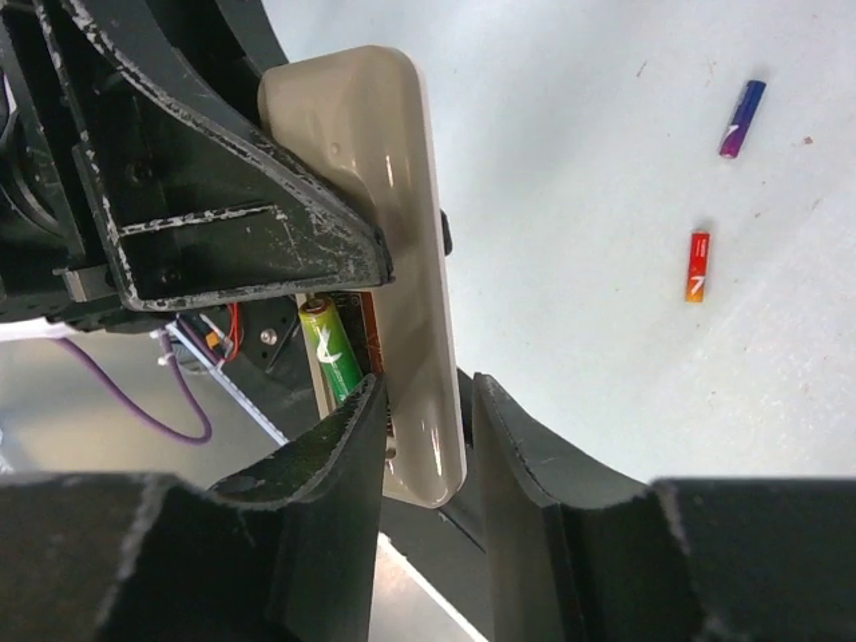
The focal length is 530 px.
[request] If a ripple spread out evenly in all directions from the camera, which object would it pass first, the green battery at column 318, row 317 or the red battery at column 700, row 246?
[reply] The green battery
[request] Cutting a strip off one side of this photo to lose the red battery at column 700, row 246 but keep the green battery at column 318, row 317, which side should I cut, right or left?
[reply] Right
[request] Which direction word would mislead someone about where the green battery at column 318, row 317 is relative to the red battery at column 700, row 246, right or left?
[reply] Right
